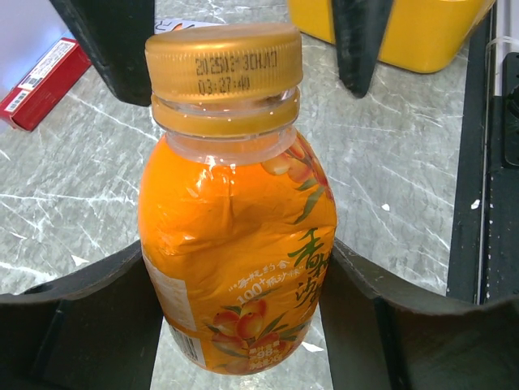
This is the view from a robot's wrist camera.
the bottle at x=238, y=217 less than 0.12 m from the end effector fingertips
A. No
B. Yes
B
